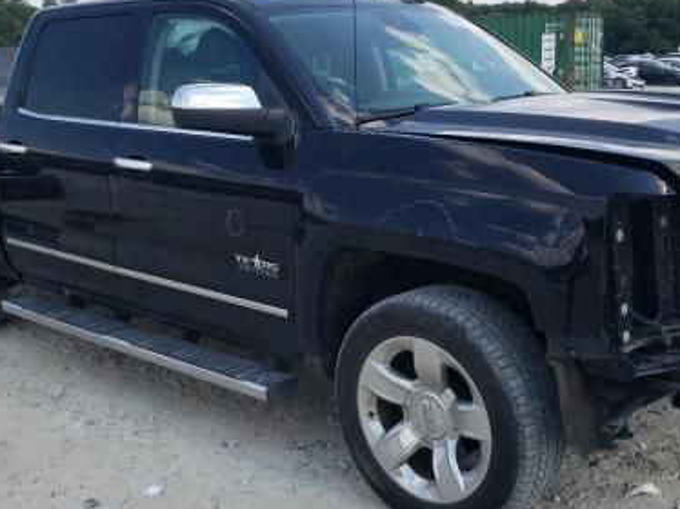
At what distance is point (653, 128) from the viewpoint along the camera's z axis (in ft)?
10.8

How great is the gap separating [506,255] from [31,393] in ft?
9.96

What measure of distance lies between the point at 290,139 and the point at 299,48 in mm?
448

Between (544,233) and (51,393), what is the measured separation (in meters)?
3.11

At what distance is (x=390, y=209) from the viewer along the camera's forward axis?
3.46m

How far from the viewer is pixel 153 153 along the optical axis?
14.2 feet

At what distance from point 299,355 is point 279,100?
1.02 meters

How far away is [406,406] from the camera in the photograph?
11.7 ft

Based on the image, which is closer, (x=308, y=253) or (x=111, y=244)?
(x=308, y=253)

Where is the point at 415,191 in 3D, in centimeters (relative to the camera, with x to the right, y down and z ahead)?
(26, -21, 339)

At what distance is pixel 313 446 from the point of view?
4.43 m

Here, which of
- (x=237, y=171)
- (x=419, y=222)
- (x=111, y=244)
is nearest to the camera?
(x=419, y=222)

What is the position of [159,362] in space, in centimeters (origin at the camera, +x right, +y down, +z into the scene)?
(-80, 48, 443)

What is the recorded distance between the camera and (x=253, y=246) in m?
4.00

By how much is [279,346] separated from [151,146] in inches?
41.6

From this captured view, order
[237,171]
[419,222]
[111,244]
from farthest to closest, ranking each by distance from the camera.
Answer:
1. [111,244]
2. [237,171]
3. [419,222]

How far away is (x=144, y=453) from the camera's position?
441cm

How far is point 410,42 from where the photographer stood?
14.7 ft

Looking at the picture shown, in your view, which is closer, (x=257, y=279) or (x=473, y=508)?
(x=473, y=508)

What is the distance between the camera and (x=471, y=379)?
3.33 m

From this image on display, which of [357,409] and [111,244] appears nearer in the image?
[357,409]

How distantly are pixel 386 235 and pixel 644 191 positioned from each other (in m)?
0.93

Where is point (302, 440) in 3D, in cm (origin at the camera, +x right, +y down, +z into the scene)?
(-17, 84, 449)
